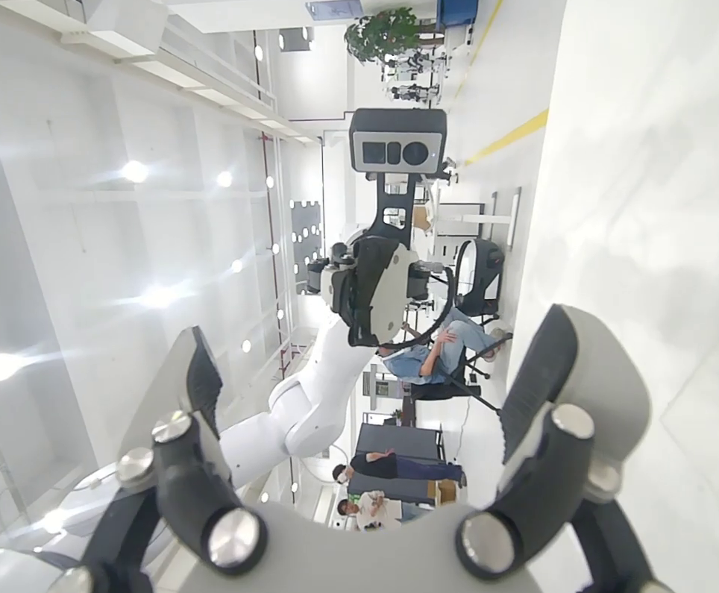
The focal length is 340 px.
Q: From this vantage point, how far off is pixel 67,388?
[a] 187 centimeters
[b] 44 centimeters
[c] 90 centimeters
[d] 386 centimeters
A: d
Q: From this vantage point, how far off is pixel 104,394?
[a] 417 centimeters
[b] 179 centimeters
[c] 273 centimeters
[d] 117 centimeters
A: a
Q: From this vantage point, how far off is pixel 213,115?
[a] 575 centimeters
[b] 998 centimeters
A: a
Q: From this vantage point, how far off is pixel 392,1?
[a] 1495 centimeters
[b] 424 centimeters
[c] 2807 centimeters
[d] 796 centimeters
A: b
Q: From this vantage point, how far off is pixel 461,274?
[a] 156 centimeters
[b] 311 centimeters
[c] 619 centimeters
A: b
